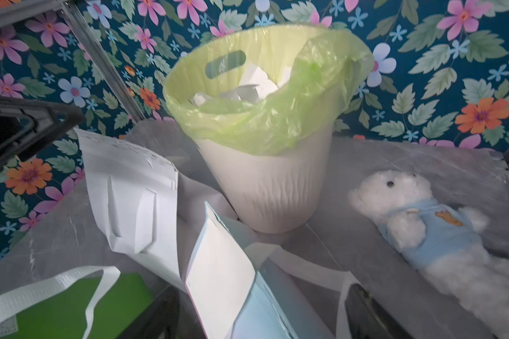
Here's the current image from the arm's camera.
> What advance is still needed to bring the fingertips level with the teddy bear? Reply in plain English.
Around 10.5 centimeters to go.
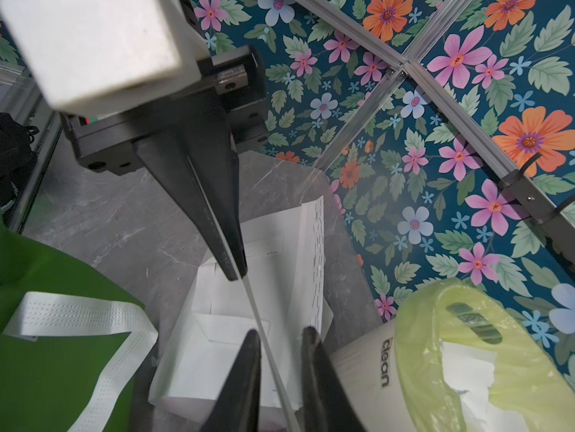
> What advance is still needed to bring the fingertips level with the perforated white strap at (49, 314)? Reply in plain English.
Around 5.9 centimeters to go.
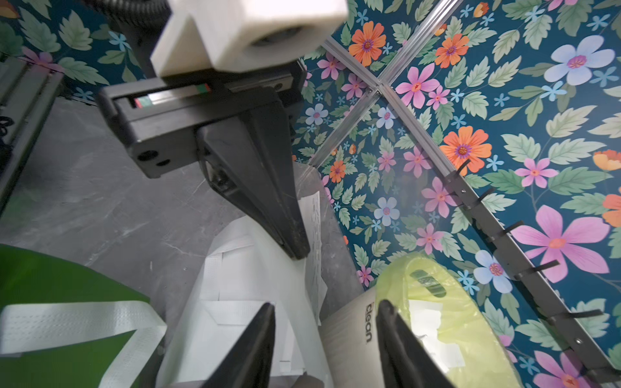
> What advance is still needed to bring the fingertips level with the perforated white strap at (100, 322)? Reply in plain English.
Around 4.4 centimeters to go.
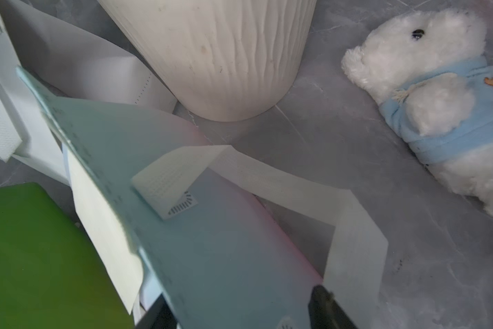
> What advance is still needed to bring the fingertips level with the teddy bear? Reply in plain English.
Around 12.7 centimeters to go.
